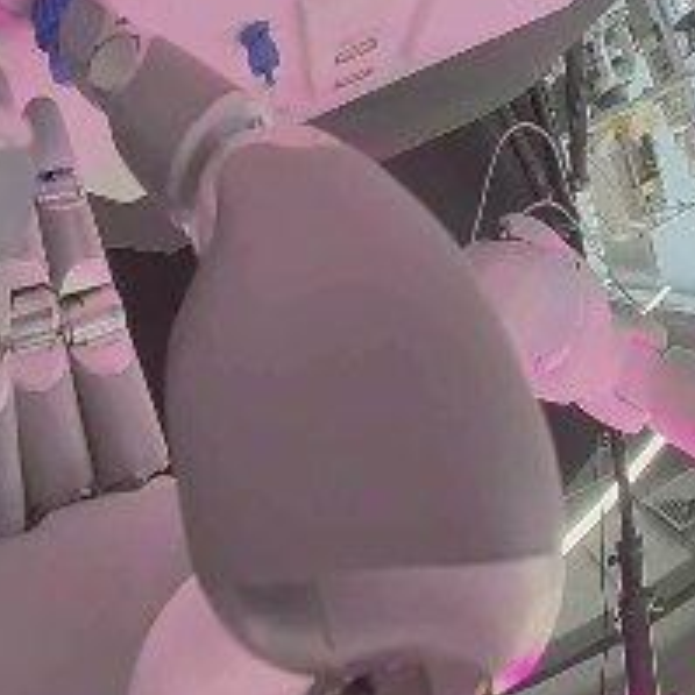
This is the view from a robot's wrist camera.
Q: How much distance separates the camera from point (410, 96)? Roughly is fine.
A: I'd estimate 40cm.
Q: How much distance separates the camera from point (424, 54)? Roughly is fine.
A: I'd estimate 29cm.
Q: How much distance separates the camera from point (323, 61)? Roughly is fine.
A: I'd estimate 22cm.
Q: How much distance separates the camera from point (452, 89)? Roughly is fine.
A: I'd estimate 44cm.
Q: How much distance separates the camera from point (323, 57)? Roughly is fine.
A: I'd estimate 22cm.
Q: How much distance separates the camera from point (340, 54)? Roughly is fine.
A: I'd estimate 23cm.
